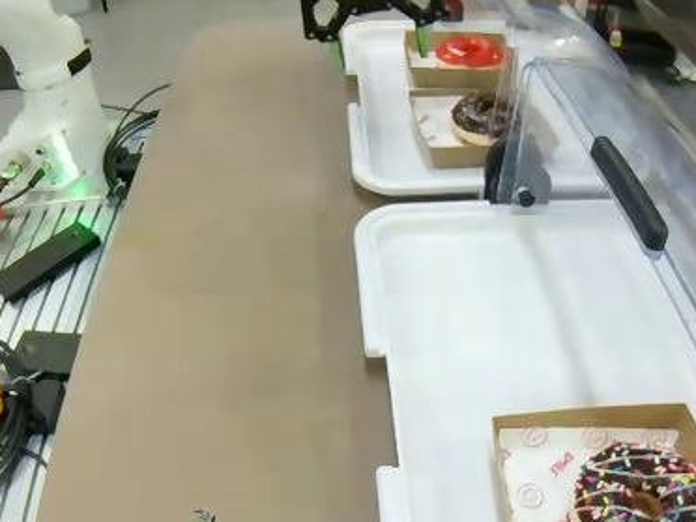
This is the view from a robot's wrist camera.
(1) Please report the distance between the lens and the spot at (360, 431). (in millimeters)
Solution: 466
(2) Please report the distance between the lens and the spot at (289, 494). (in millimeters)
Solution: 429
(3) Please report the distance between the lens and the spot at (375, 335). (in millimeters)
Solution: 499
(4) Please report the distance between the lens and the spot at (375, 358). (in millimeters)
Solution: 514
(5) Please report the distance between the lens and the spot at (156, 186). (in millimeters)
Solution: 721
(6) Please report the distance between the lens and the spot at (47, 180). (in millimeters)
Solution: 957
